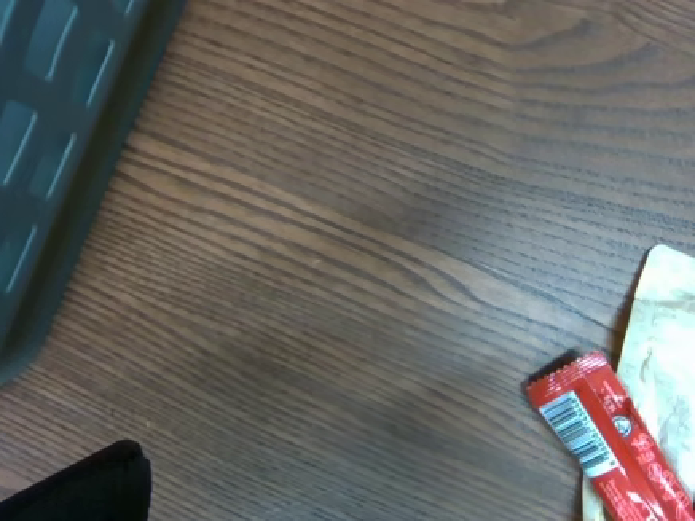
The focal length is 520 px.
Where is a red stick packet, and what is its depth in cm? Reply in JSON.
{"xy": [579, 397], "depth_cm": 20.6}
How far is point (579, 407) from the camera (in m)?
0.205
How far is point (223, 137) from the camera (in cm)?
23.0
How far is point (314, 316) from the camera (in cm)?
22.4
